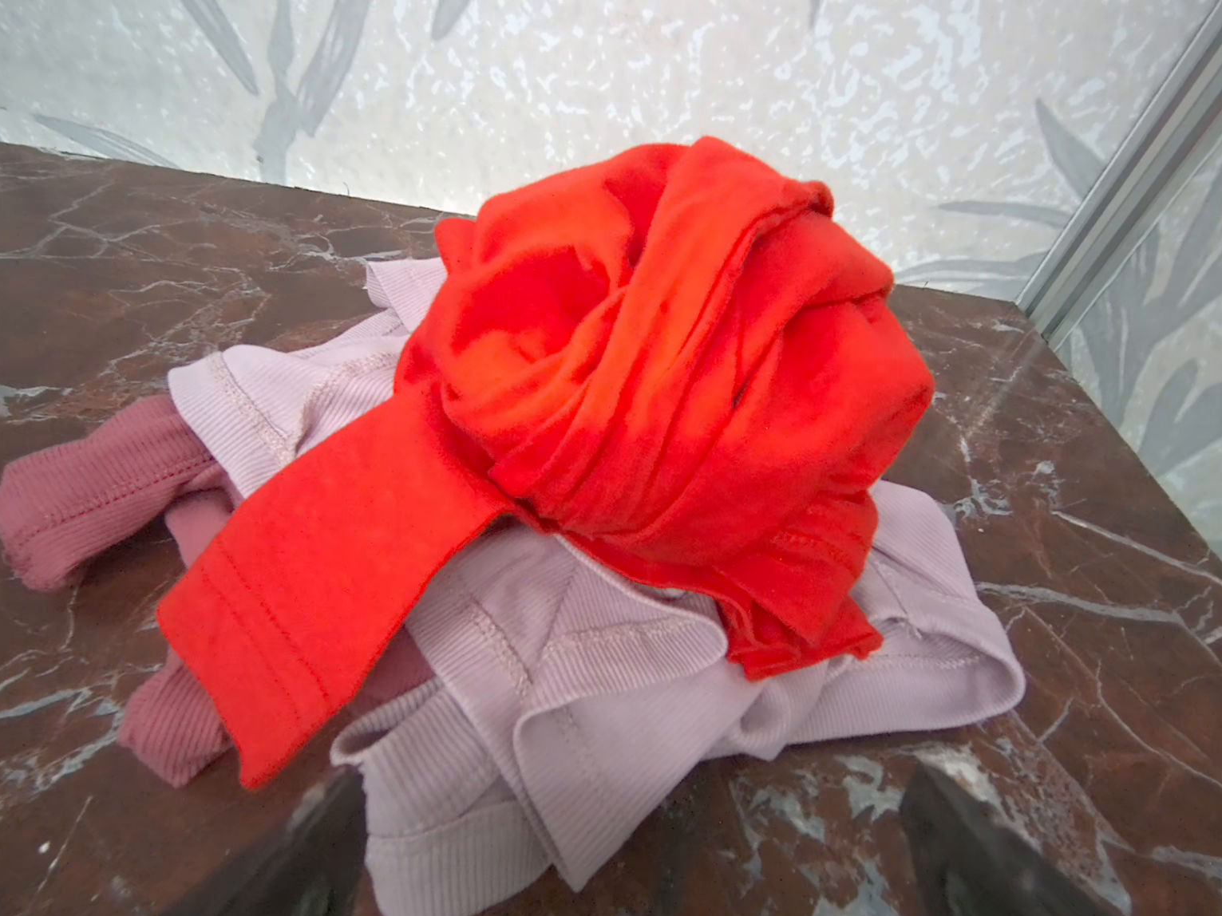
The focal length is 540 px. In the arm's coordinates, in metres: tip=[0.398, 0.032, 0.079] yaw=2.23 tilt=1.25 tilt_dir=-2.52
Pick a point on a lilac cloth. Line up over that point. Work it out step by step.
Lilac cloth: pixel (629, 687)
Spot straight below the gripper: (602, 849)
Offset right in the image: about 0.004 m
Offset up in the image: about 0.028 m
Image right, in the arm's axes = (cos(yaw), sin(yaw)) = (cos(2.23), sin(2.23)) = (-0.612, 0.790)
Image up, in the arm's axes = (-sin(yaw), cos(yaw)) = (-0.790, -0.612)
Move = offset right * image right + offset up * image up = 0.004 * (-0.612, 0.790) + 0.028 * (-0.790, -0.612) = (-0.025, -0.014) m
New position = tip + move = (0.398, 0.032) + (-0.025, -0.014) = (0.373, 0.018) m
Length of the move = sqrt((-0.025)^2 + (-0.014)^2) = 0.029 m
Already lined up (within 0.02 m)? 0.029 >= 0.02, so no
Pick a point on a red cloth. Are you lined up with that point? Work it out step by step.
Red cloth: pixel (629, 374)
Spot straight below the gripper: (602, 849)
Offset right in the image: about -0.003 m
Offset up in the image: about 0.065 m
Image right, in the arm's axes = (cos(yaw), sin(yaw)) = (cos(2.23), sin(2.23)) = (-0.612, 0.790)
Image up, in the arm's axes = (-sin(yaw), cos(yaw)) = (-0.790, -0.612)
Move = offset right * image right + offset up * image up = -0.003 * (-0.612, 0.790) + 0.065 * (-0.790, -0.612) = (-0.050, -0.042) m
New position = tip + move = (0.398, 0.032) + (-0.050, -0.042) = (0.348, -0.010) m
Length of the move = sqrt((-0.050)^2 + (-0.042)^2) = 0.065 m
Lined up (within 0.02 m)? 0.065 >= 0.02, so no
